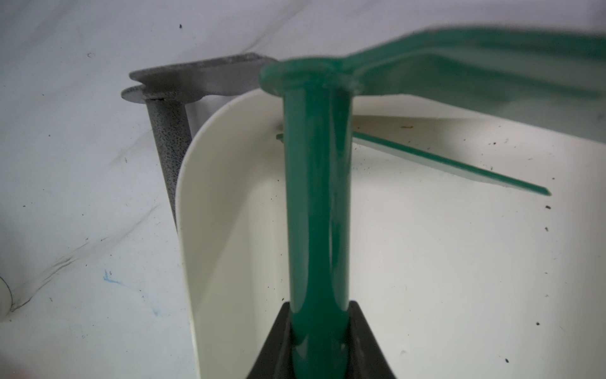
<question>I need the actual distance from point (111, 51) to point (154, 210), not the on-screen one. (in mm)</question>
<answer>118 millimeters</answer>
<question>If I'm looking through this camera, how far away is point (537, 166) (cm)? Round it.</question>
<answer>14 centimeters</answer>
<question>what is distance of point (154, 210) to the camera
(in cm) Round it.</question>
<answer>18 centimeters</answer>
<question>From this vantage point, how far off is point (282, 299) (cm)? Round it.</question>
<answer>18 centimeters</answer>
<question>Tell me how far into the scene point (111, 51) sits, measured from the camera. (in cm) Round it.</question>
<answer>16 centimeters</answer>
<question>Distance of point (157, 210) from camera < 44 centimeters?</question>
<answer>yes</answer>
